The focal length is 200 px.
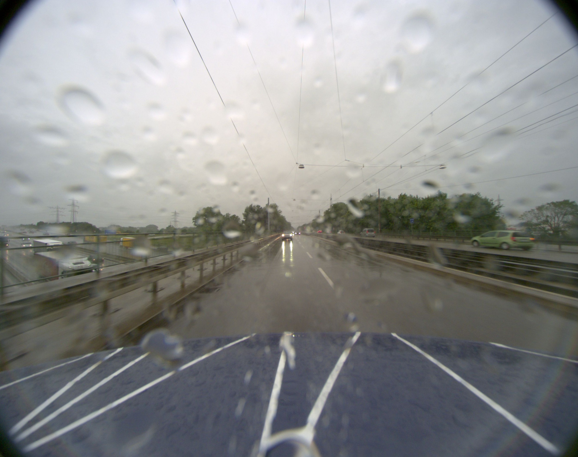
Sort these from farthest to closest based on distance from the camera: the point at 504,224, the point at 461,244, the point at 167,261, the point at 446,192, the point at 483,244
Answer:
the point at 504,224 > the point at 446,192 > the point at 461,244 > the point at 483,244 > the point at 167,261

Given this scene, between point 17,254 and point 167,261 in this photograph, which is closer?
point 17,254

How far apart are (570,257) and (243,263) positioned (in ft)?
59.6

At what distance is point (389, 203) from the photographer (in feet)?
175

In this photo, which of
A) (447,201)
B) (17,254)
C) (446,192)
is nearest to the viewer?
(17,254)

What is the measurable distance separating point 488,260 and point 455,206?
39714 mm

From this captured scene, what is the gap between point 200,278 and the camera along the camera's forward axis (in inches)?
271

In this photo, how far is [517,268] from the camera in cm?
699

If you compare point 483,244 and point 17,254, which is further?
point 483,244

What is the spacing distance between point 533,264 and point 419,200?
3601 centimetres

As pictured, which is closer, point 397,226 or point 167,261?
point 167,261

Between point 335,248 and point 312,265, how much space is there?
8.36 metres

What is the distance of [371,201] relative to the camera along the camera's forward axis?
70.6 m

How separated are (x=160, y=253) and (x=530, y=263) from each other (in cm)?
1701

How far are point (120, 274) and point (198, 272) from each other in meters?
2.74

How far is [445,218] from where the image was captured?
35.6 meters

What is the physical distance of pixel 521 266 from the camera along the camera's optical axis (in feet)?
25.3

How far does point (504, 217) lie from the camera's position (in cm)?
4827

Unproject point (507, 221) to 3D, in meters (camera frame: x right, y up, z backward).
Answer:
(52.42, 2.32, -48.97)

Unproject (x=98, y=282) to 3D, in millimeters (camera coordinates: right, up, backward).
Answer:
(-5860, -1580, -6199)

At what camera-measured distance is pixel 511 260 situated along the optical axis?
30.7 feet

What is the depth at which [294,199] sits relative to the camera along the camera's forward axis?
4815 cm

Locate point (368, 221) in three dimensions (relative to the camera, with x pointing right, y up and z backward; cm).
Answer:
(2323, 273, -6022)
